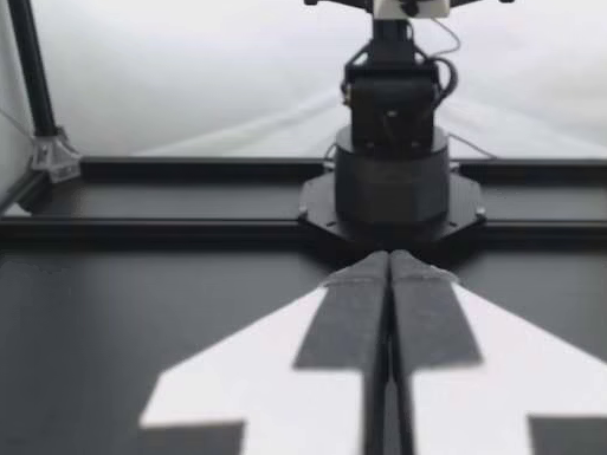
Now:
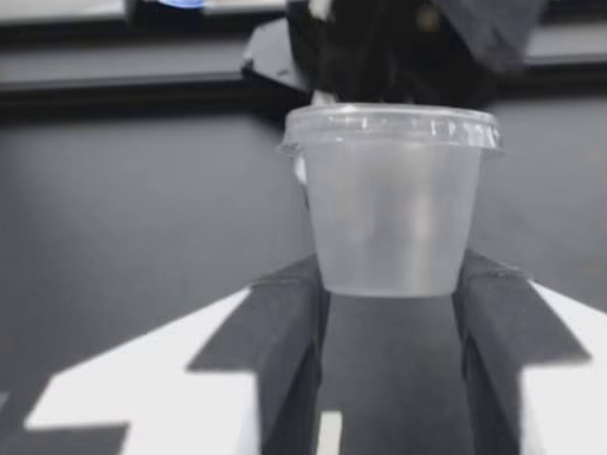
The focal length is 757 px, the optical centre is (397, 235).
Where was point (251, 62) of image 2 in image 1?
[305, 213]
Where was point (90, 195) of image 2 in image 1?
[194, 314]
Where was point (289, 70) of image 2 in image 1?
[334, 221]
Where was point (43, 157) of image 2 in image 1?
[152, 281]
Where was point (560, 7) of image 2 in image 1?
[535, 172]
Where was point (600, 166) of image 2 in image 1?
[562, 310]
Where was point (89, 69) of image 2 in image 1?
[172, 205]
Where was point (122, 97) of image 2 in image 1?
[205, 233]
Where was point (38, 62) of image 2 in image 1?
[129, 196]
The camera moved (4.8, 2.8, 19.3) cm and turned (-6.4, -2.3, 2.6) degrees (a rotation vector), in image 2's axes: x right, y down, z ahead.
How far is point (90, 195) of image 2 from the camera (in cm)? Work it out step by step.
Same point in image 1: (194, 314)
Lens distortion: small
Corrected for the turn = (194, 314) rotated by (6.4, 2.3, -2.6) degrees = (229, 237)
Parallax in x = 229 - 90 = 139 px
Pixels from centre = 229 - 397 = -168 px
Depth = (focal length · move right - pixels from centre · move ahead) / parallax = (757 · 4.8 - (-168) · 19.3) / 139 = (3633.6 - (-3242.4)) / 139 = 6876 / 139 = 49.5 cm
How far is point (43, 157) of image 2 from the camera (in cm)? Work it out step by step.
Same point in image 1: (152, 281)
Lens distortion: small
Corrected for the turn = (152, 281) rotated by (6.4, 2.3, -2.6) degrees = (186, 207)
Parallax in x = 186 - 43 = 143 px
Pixels from centre = 186 - 397 = -211 px
Depth = (focal length · move right - pixels from centre · move ahead) / parallax = (757 · 4.8 - (-211) · 19.3) / 143 = (3633.6 - (-4072.3)) / 143 = 7705.9 / 143 = 53.9 cm
